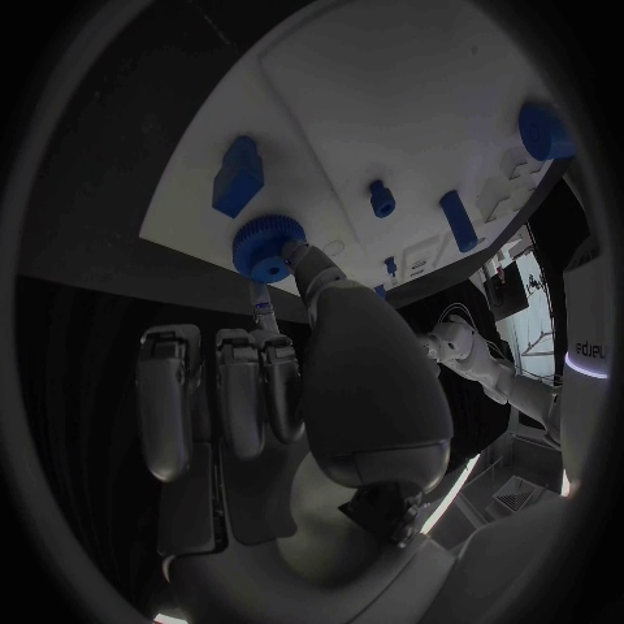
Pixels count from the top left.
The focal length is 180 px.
Can you tell how far the blue block near (238, 176) is from the camera? 54 mm
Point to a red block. not found
depth from camera for the spot at (447, 237) 181 mm
